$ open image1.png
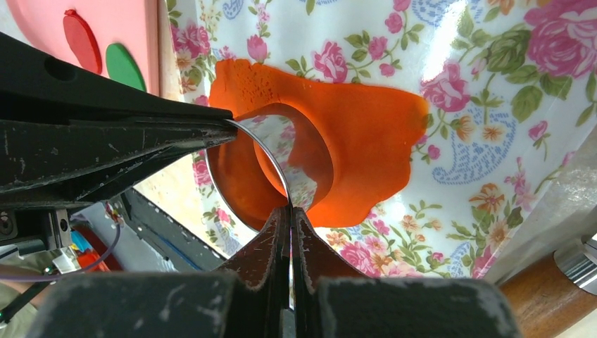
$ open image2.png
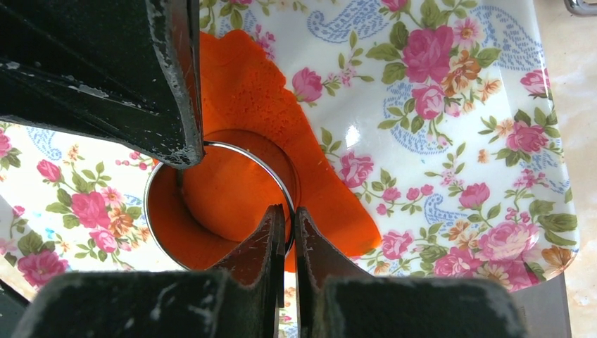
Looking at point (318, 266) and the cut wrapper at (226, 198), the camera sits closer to point (318, 266).
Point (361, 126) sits 155 millimetres from the camera.
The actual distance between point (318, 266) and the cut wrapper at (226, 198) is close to 101 millimetres.
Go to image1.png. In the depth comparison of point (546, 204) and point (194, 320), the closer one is point (194, 320).
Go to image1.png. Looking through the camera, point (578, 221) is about 115 millimetres away.
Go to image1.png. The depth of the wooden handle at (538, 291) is 119 millimetres.
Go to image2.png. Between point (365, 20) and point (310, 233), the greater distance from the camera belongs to point (365, 20).
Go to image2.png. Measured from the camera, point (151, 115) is 90 millimetres away.
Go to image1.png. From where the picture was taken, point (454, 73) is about 117 millimetres away.
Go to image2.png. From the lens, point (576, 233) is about 163 millimetres away.
